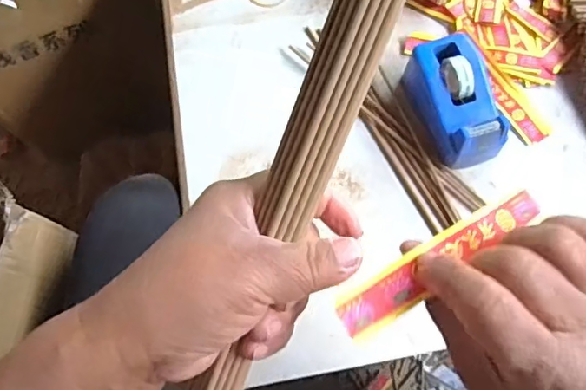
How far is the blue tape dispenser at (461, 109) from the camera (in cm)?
45.1
